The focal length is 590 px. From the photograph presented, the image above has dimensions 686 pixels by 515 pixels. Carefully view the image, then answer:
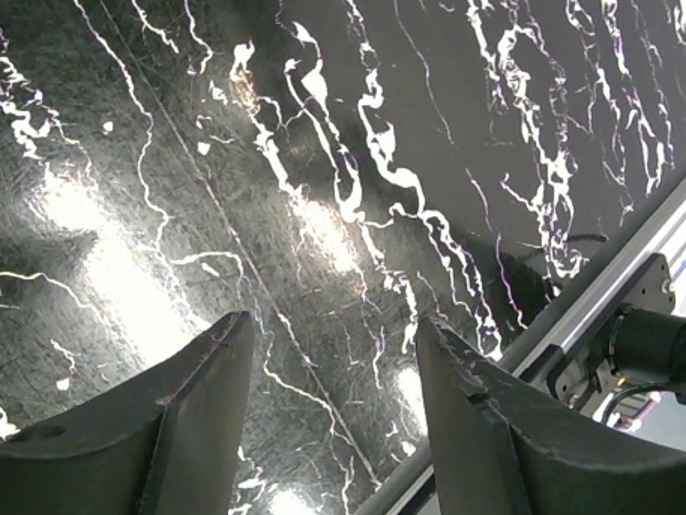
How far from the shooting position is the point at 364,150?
0.37m

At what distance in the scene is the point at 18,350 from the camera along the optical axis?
26.8 cm

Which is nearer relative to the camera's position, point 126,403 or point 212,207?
point 126,403

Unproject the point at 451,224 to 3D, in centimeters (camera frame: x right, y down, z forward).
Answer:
(7.7, -2.4, 41.8)

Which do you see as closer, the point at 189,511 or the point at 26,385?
the point at 189,511

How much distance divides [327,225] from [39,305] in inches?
6.46

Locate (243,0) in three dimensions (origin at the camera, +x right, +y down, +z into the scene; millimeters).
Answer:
(-53, -138, 313)

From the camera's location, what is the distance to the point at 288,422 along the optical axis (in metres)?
0.36

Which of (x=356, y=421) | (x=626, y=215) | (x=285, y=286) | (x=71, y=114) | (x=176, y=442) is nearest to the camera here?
(x=176, y=442)

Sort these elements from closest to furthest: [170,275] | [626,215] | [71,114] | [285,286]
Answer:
[71,114]
[170,275]
[285,286]
[626,215]

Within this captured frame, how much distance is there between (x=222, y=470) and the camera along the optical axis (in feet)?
0.38

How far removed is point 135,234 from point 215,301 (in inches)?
2.22

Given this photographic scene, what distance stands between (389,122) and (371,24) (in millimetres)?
61

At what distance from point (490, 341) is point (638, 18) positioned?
33.2 centimetres

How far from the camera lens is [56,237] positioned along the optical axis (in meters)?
0.27

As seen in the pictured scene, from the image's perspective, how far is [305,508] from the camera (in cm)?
37.1

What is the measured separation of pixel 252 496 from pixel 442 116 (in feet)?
0.90

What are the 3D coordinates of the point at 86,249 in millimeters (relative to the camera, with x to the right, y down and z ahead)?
(-124, -4, 280)

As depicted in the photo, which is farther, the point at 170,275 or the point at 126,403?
the point at 170,275

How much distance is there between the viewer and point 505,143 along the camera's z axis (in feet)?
1.45

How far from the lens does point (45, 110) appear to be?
264 millimetres

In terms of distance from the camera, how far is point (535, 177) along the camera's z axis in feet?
1.53

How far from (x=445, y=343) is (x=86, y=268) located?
0.704 ft
